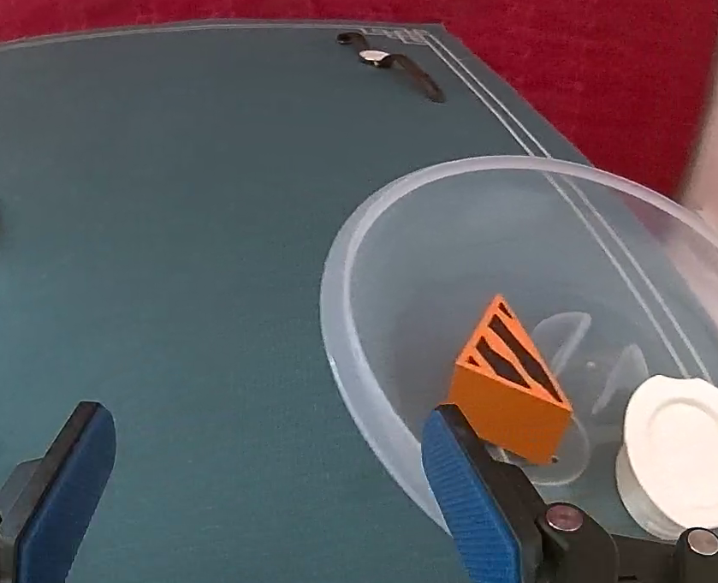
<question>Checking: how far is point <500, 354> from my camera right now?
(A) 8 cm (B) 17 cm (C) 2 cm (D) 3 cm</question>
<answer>B</answer>
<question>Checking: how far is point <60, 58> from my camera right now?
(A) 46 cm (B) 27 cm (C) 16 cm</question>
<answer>A</answer>
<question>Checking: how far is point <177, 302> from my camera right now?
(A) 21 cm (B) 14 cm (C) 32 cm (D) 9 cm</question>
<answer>A</answer>
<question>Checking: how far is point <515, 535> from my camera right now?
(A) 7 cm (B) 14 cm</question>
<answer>A</answer>
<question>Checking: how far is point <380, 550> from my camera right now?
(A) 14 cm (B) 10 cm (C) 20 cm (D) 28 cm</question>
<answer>A</answer>
